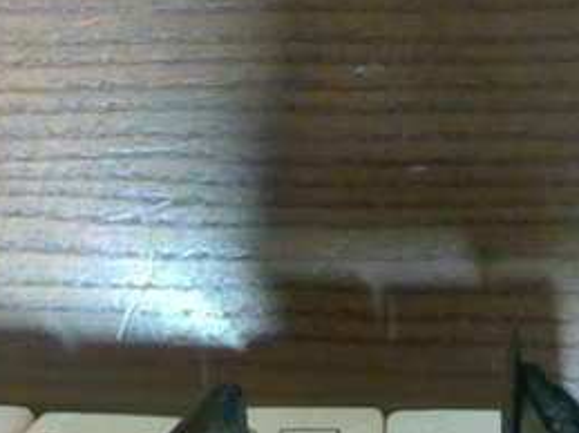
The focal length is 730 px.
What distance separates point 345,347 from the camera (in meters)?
0.12

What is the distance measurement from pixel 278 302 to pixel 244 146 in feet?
0.09

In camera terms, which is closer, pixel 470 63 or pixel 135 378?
pixel 470 63

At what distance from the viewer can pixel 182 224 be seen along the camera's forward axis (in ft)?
0.40

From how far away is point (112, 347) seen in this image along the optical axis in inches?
5.09

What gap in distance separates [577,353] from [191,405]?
66 millimetres

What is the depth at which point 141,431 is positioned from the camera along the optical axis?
12.5 cm

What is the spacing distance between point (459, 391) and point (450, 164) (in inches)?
1.53

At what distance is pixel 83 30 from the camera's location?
0.385 ft

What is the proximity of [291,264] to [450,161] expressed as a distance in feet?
0.10

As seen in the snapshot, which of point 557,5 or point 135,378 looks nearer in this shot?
point 557,5

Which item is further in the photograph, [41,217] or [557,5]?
[41,217]

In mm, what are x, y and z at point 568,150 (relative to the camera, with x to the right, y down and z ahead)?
(44, -10, 110)

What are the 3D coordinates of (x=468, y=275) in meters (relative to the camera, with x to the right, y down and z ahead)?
(0.029, 0.010, 0.117)

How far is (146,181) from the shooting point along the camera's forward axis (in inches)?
4.79

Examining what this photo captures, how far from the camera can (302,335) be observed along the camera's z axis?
0.405 feet

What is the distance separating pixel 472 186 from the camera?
11.4 cm

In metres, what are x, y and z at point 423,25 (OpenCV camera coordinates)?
(0.021, -0.030, 0.109)

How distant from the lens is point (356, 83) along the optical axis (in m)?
0.11
